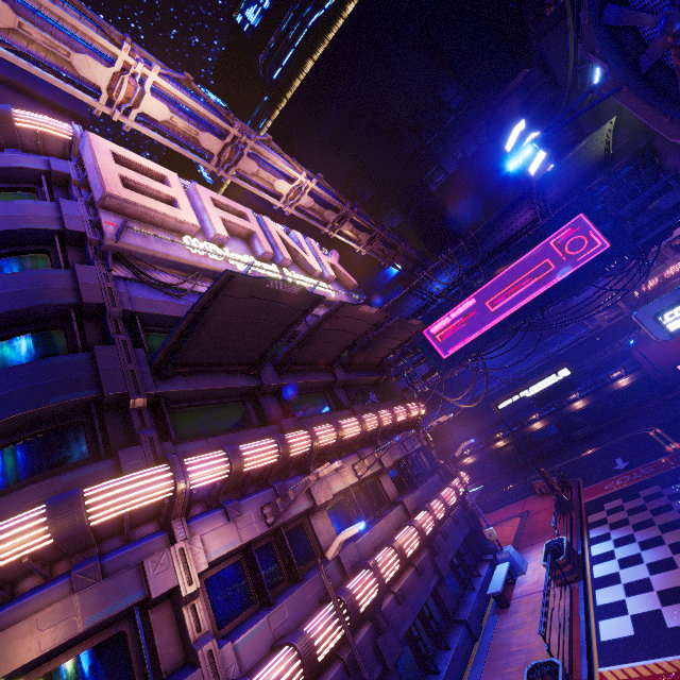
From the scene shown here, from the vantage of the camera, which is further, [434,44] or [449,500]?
[434,44]

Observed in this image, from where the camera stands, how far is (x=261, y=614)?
27.6 feet

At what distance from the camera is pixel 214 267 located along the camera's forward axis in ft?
45.1

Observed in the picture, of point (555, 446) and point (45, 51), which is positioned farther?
point (555, 446)

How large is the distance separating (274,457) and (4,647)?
20.4ft

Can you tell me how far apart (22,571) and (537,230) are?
26499mm

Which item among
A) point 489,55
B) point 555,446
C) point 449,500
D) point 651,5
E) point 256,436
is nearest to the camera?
point 651,5

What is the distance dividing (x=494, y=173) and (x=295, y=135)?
1750 inches

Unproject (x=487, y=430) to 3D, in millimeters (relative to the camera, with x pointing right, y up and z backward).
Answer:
(19571, -12082, -45219)

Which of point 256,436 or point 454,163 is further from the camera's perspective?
point 454,163

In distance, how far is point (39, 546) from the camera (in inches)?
250

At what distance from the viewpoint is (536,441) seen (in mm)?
42156

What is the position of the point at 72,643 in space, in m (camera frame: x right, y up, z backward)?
(-4.98, -5.65, -6.34)

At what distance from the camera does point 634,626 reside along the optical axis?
10047mm

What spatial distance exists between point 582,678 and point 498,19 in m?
95.3

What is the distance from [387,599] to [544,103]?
3054 centimetres

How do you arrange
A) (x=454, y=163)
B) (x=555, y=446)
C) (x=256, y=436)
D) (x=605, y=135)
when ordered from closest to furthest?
(x=256, y=436) < (x=605, y=135) < (x=555, y=446) < (x=454, y=163)

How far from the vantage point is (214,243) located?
14477mm

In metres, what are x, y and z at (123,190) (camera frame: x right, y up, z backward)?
(-7.25, 5.01, -11.41)

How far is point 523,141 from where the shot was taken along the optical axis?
45406 millimetres

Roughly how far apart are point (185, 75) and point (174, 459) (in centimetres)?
1681

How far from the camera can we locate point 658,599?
10.5 metres

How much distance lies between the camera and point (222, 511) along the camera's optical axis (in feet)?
29.7
